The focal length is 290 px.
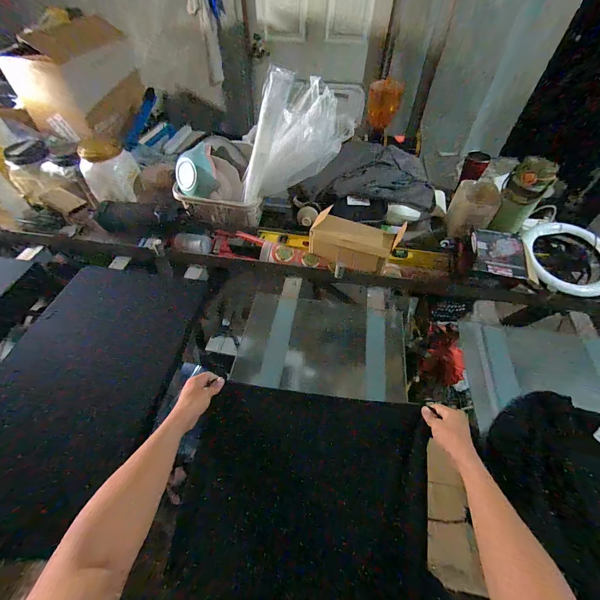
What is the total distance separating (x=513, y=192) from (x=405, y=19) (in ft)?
4.634

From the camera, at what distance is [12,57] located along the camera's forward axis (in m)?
1.072

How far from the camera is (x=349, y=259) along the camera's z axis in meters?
0.837

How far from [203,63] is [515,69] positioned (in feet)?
5.702

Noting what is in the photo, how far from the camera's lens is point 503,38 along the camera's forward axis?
4.639 ft

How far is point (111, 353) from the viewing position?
2.235ft

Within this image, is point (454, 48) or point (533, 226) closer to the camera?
point (533, 226)

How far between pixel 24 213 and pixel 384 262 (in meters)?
1.302

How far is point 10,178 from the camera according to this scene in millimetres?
1004

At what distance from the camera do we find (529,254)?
785mm

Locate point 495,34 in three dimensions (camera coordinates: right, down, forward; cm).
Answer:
(94.9, -128.7, 142.1)

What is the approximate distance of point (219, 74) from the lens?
187.2 centimetres

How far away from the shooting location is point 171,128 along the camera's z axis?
1358 millimetres

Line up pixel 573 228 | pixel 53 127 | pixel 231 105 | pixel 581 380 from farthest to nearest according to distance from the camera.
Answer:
pixel 231 105 > pixel 53 127 > pixel 573 228 > pixel 581 380

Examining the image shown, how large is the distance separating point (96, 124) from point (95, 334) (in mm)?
1065

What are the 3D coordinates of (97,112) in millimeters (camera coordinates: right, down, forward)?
(-845, -781, 1222)

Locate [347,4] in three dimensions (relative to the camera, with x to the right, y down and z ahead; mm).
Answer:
(263, -1628, 1613)

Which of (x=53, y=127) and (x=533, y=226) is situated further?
(x=53, y=127)

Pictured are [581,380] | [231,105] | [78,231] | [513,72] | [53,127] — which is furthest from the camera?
[231,105]

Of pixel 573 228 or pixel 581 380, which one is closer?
pixel 581 380

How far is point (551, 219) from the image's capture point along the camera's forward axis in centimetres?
87.2

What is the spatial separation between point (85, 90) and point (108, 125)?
0.137 m

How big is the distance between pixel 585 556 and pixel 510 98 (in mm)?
1881
